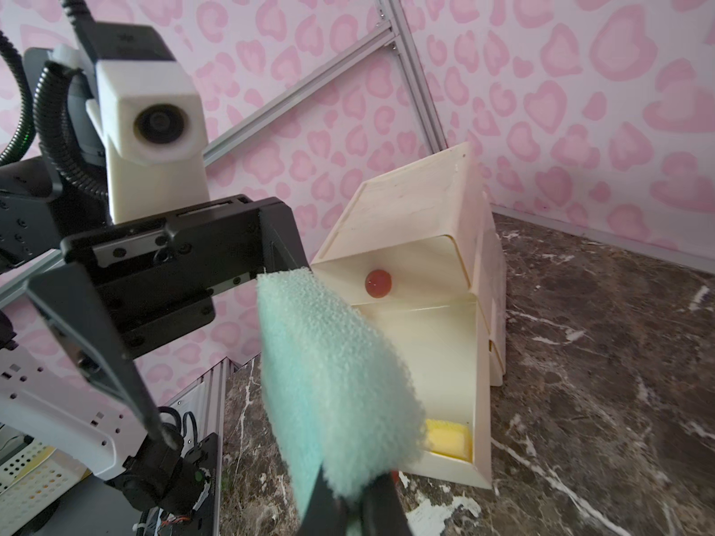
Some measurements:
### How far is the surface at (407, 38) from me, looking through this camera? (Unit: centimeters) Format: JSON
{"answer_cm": 63.7}

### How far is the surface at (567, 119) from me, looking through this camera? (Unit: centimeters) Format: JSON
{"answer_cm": 45.4}

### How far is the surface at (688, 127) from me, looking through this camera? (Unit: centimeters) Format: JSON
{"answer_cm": 34.3}

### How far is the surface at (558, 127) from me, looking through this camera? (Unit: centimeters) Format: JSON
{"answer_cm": 47.3}

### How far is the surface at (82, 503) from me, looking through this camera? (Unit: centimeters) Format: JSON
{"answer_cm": 62.9}

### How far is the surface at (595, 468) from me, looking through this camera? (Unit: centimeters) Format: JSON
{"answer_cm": 29.1}

